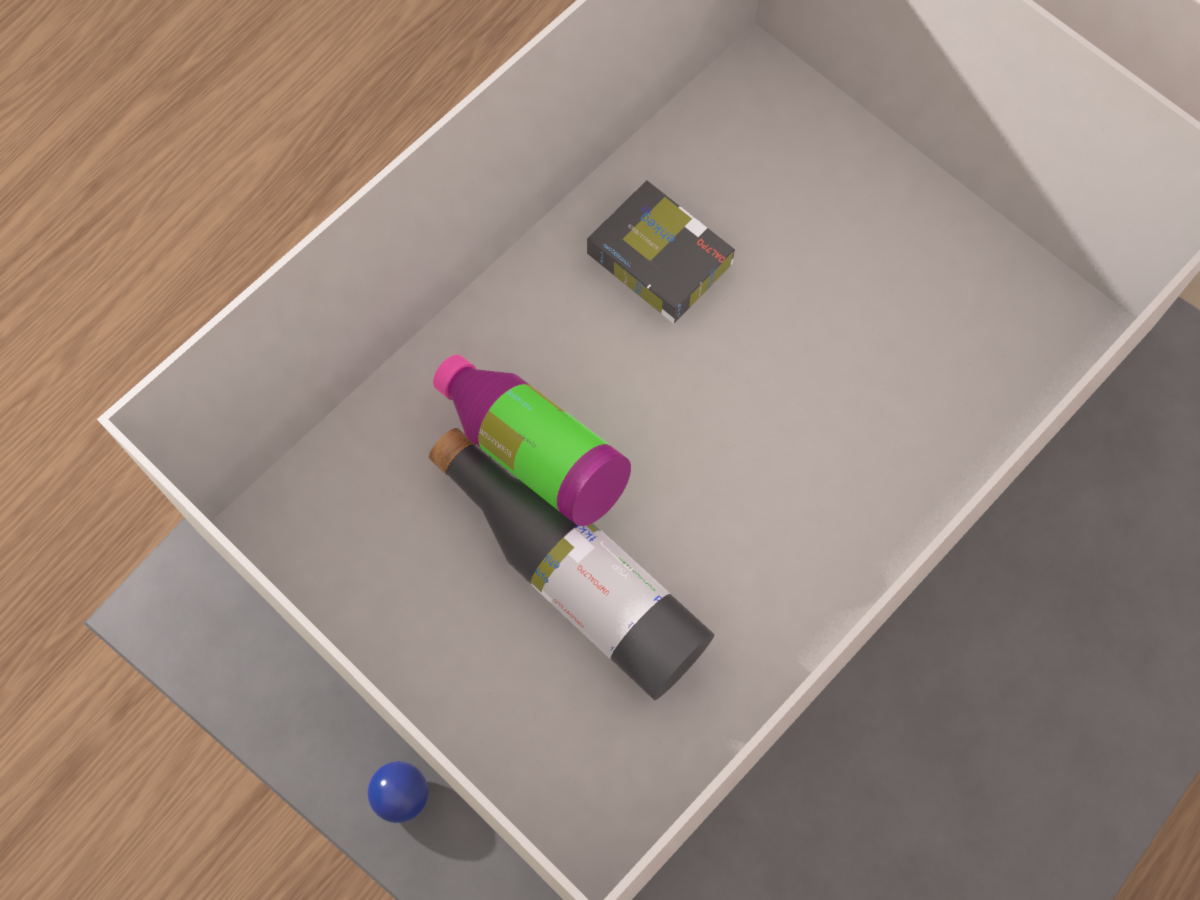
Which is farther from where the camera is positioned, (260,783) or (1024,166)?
(260,783)

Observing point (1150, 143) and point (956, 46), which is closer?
point (1150, 143)

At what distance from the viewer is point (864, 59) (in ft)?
3.723

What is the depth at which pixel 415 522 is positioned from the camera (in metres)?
1.068

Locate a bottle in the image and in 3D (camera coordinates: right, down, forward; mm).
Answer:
(535, 440), at (-43, -6, 989)

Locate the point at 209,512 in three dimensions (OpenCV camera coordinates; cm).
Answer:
(-27.6, 4.4, 105.6)

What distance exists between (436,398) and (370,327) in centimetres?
8.1

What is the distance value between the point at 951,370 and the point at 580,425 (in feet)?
0.970

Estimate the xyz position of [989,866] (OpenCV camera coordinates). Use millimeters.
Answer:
(258, 275, 988)

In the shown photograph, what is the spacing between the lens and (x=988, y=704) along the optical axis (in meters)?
1.025

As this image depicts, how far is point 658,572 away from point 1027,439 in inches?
11.77

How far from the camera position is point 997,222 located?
114.8 centimetres

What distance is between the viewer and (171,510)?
5.879 feet

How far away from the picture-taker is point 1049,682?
103.0 centimetres

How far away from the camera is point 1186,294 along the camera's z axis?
1.271 m

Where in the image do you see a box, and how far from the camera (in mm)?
(660, 251), 1112 mm

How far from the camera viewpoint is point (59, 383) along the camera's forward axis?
1.849 m

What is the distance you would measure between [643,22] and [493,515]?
0.361m

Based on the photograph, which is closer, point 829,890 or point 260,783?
point 829,890
